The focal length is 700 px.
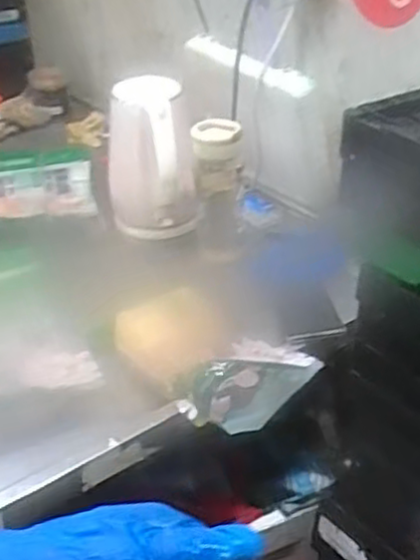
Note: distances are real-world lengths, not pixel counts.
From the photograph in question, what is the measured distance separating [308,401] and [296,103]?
0.476 meters

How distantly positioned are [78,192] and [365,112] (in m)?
0.872

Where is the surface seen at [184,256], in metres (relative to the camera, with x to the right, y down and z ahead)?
(-0.040, -0.035, 1.159)

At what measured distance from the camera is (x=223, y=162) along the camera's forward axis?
42.06 inches

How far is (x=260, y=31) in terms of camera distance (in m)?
1.184

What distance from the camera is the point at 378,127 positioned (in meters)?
0.542

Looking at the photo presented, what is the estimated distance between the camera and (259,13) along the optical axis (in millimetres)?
1151

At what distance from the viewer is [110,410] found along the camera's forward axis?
0.813m

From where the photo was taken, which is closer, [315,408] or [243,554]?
[243,554]

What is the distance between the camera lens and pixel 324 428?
1178 mm

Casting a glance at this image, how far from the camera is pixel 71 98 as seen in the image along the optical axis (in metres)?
1.907

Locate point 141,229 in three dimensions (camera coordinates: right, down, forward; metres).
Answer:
(-0.114, -0.082, 1.227)

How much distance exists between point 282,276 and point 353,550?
0.458m

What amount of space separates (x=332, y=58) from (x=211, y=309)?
1.457 feet

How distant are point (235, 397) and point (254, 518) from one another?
421 mm

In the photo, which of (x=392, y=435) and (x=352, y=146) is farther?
(x=392, y=435)

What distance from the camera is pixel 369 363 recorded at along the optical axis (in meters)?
0.658

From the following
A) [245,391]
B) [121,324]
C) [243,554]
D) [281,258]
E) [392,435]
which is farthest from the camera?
[281,258]

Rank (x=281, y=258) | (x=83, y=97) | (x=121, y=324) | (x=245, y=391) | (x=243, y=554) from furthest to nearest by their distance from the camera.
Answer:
(x=83, y=97) → (x=281, y=258) → (x=121, y=324) → (x=245, y=391) → (x=243, y=554)

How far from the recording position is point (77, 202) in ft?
4.194

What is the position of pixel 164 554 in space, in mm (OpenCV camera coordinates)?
(-20, 123, 305)

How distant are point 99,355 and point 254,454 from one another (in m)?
0.404

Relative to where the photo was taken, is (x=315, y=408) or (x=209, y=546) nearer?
(x=209, y=546)
